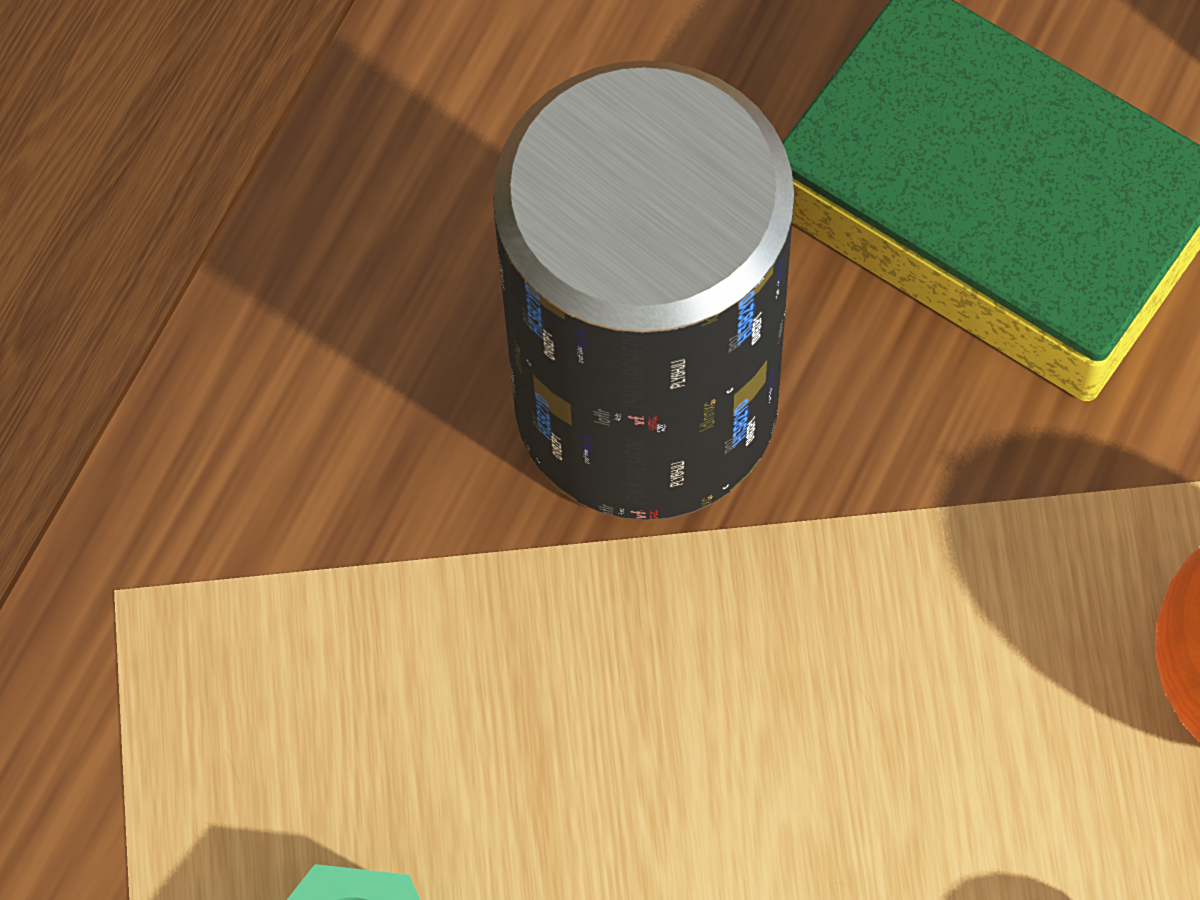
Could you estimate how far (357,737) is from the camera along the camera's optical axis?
2.709ft

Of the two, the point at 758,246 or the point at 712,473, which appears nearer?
the point at 758,246

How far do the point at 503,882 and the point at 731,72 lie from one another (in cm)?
22.5

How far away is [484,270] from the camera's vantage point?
2.863 ft

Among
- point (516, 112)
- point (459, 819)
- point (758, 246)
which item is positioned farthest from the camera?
point (516, 112)

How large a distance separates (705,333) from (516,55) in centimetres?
17.6

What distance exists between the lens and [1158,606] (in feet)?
2.738

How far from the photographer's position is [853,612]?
0.835 m

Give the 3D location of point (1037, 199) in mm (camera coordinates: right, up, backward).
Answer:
(108, 62, -842)

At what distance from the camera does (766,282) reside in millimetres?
746

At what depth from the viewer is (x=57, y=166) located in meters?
1.881

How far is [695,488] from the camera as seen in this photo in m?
0.828

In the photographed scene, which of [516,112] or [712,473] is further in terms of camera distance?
[516,112]

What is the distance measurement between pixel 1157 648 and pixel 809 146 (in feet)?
0.503

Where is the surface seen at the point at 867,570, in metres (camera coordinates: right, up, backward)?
(0.066, -0.030, -0.840)

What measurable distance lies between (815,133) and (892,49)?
31 mm

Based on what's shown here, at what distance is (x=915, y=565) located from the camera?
84.0 centimetres

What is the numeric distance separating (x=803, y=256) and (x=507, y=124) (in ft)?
0.280

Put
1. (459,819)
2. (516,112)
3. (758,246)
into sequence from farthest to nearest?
(516,112), (459,819), (758,246)

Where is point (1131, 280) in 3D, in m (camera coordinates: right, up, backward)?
(0.130, 0.041, -0.834)

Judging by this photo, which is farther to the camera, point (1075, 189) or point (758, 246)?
point (1075, 189)

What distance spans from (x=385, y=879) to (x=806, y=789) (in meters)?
0.105

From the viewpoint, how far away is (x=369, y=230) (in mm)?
878
